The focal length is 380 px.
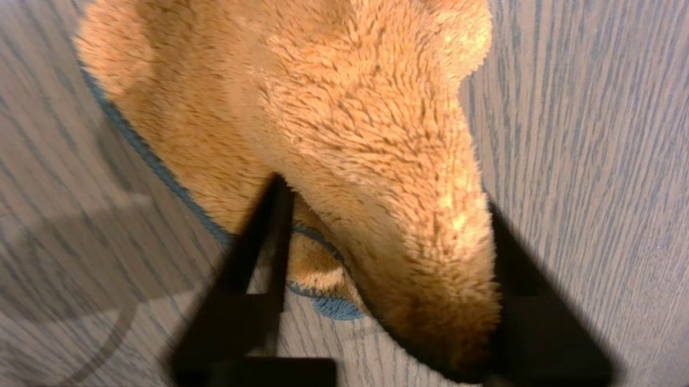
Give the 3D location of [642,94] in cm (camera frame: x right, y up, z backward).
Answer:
(12.2, 4.1, -15.6)

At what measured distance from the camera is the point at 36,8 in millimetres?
94

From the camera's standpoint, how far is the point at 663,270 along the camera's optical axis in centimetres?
23.4

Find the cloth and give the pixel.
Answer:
(325,125)

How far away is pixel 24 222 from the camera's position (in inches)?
4.90

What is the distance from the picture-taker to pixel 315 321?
181 millimetres

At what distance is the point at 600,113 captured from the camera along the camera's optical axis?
156 millimetres

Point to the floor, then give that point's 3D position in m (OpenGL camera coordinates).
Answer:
(596, 155), at (0.111, 0.017, -0.168)

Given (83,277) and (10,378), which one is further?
(10,378)

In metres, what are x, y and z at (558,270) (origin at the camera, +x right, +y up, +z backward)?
(0.115, -0.042, -0.206)

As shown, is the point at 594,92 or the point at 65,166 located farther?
the point at 594,92

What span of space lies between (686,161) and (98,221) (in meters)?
0.26

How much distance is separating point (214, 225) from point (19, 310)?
0.10 meters

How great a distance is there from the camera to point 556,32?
0.431ft

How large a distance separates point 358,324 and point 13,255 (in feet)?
0.47

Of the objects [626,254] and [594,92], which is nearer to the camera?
[594,92]

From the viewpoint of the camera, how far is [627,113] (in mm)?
159

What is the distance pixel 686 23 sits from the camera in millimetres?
143

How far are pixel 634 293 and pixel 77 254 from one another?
0.30m
